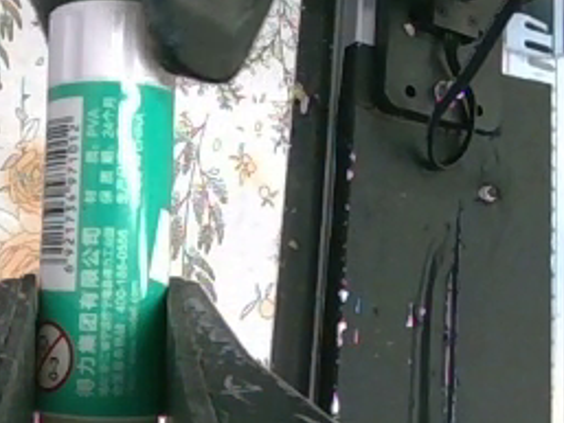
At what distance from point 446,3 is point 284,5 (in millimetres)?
84

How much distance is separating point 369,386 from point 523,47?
0.669 feet

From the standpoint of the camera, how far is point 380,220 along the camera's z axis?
457 mm

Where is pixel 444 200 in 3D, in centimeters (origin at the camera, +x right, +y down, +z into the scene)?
(7.5, -0.6, 47.6)

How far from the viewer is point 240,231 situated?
42.2 centimetres

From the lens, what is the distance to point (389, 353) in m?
0.45

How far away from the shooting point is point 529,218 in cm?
50.0

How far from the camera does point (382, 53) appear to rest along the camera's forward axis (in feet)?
1.53

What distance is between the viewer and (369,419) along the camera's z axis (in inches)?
17.14

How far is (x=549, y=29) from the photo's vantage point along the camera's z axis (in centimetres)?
53.4

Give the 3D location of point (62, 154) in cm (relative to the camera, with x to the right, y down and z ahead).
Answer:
(-3.2, -0.8, 13.3)

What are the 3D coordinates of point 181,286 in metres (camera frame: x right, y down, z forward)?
(-0.015, 0.011, 0.138)

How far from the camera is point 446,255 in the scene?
47.1cm

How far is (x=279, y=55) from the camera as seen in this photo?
0.45 metres
